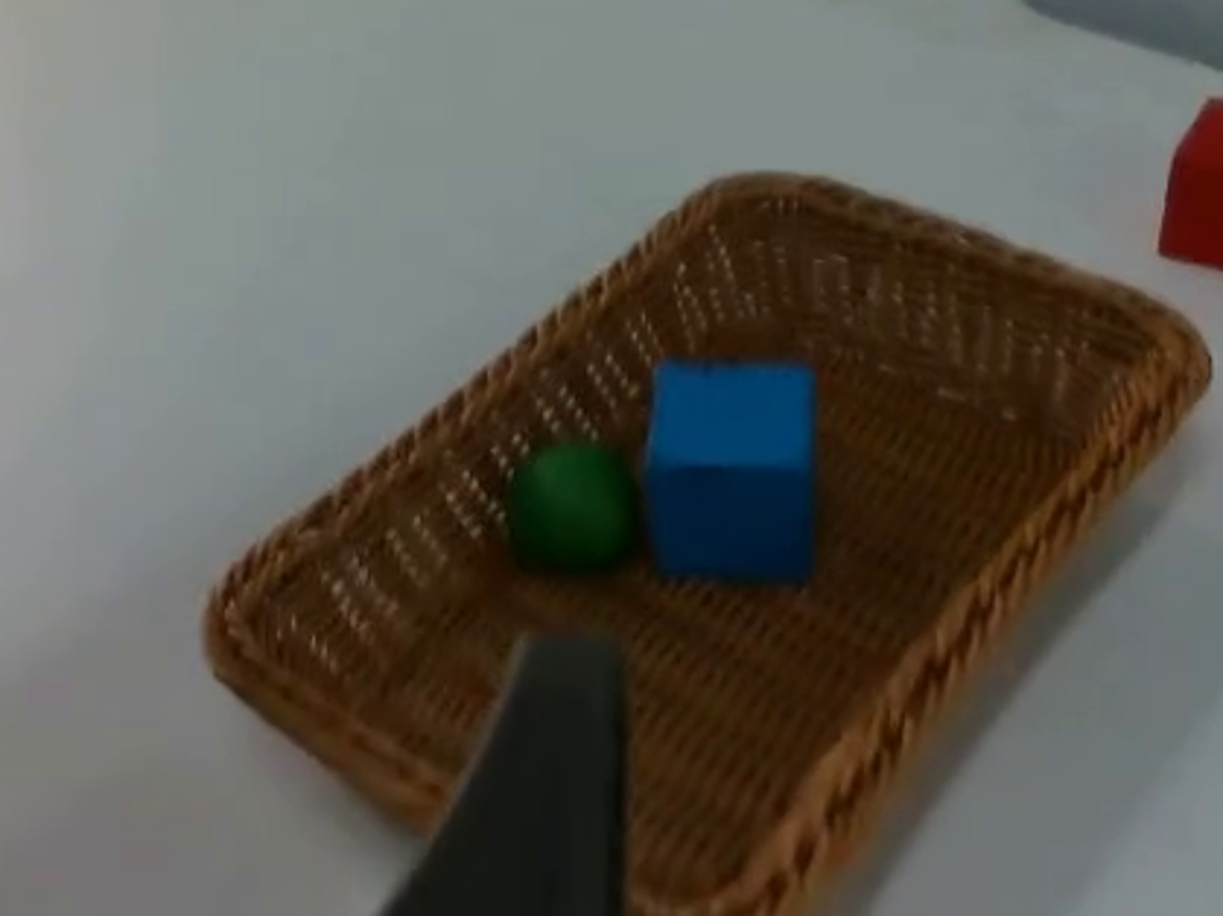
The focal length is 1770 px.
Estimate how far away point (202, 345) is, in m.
0.71
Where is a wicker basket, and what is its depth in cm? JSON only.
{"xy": [1002, 389], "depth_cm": 62.5}
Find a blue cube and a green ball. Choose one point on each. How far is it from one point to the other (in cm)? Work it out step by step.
Blue cube: at (731, 427), depth ≈ 55.2 cm
Green ball: at (576, 520), depth ≈ 56.1 cm
Difference across the image ≈ 5.7 cm
Depth difference = 56.1 − 55.2 = 0.9 cm
Total distance = √(difference across the image² + depth difference²) = √(5.7² + 0.9²) = 5.8 cm
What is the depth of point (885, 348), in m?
0.65
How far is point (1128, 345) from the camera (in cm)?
58.9
